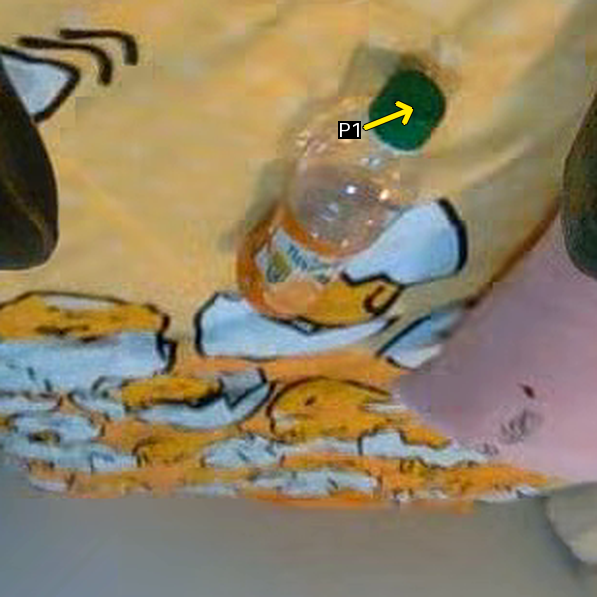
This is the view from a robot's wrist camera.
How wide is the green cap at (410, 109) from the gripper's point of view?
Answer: 2.8 centimeters.
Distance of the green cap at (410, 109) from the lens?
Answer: 33.7 centimeters.
